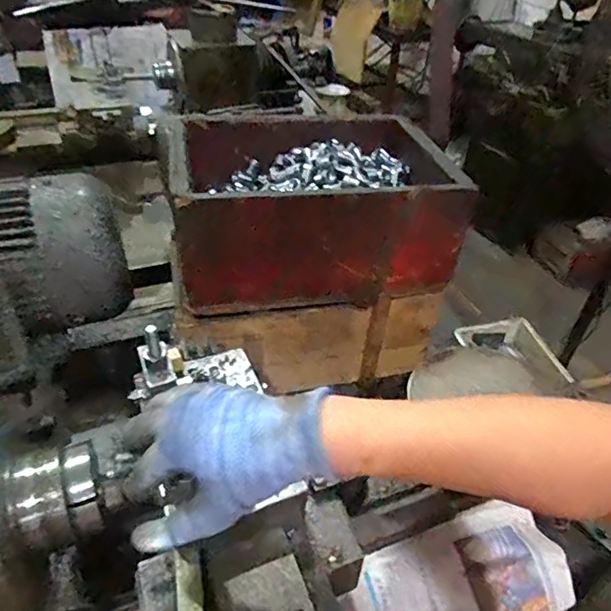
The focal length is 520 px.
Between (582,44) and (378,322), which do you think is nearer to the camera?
(378,322)

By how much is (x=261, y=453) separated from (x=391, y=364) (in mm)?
498

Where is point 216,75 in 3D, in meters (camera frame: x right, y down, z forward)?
(-0.204, -0.526, 1.191)

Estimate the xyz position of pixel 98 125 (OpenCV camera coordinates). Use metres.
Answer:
(-0.435, -0.377, 1.092)

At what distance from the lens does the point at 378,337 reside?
2.421 feet

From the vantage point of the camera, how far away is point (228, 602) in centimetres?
40.5

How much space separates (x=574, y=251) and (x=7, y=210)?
250.4 cm

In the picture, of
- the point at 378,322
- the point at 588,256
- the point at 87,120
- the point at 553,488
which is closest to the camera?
the point at 553,488

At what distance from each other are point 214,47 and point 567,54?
1.472m

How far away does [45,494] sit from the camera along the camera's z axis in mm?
364

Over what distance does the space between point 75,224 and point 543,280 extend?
227.9cm

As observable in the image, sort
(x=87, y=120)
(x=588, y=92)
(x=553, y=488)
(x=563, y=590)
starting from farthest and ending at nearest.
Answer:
(x=588, y=92), (x=87, y=120), (x=563, y=590), (x=553, y=488)

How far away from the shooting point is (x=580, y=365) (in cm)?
199.7

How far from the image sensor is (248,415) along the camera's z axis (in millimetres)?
322

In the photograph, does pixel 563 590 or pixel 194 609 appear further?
pixel 563 590

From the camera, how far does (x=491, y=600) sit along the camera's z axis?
1.792ft

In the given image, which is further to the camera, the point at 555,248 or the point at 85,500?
the point at 555,248

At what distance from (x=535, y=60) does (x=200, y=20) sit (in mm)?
1538

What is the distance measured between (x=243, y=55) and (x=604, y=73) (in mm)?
1340

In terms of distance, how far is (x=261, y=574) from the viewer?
411mm

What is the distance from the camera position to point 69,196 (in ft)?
2.029

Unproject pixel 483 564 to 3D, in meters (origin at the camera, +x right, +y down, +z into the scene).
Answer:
(0.192, 0.280, 0.562)

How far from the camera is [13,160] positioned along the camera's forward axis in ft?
3.864
